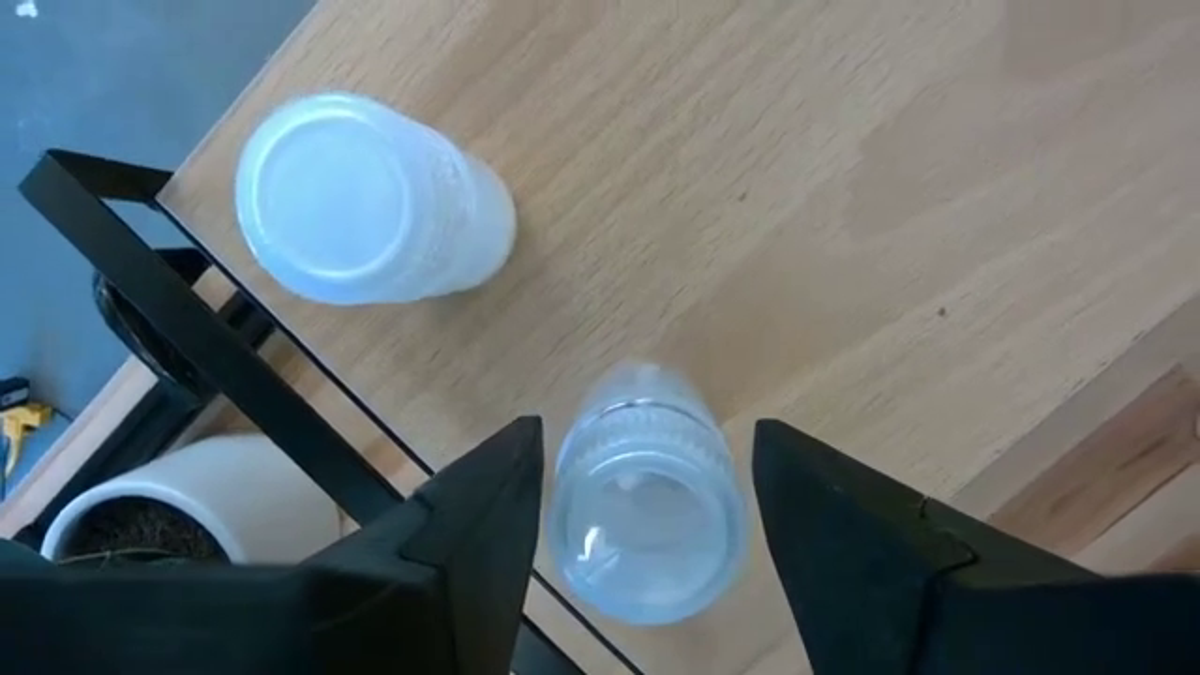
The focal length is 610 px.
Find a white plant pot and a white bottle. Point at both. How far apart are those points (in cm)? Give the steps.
White plant pot: pixel (227, 479), depth: about 26.7 cm
White bottle: pixel (377, 214), depth: about 8.9 cm
Difference in the image plane: about 15.5 cm
Depth difference = 26.7 - 8.9 = 17.8 cm
Straight-line distance = sqrt(difference in the image plane^2 + depth difference^2) = sqrt(15.5^2 + 17.8^2) = 23.6 cm
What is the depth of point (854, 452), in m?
0.150
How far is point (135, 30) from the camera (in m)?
1.131
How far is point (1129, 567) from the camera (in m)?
0.296
